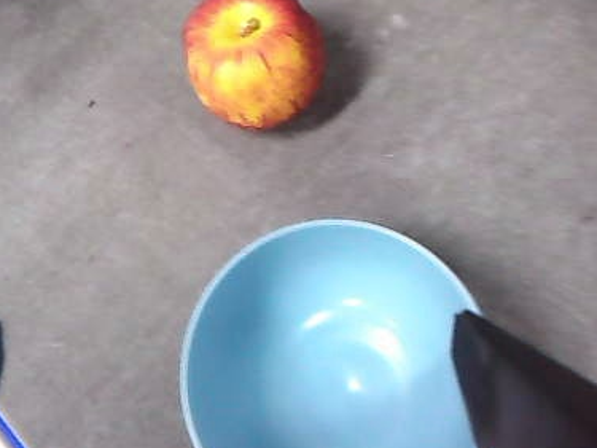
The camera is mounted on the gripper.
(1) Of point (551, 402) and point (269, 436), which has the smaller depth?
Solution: point (551, 402)
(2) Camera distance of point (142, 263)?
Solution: 37.8cm
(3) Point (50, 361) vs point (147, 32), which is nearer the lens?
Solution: point (50, 361)
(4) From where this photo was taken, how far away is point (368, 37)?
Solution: 40.5cm
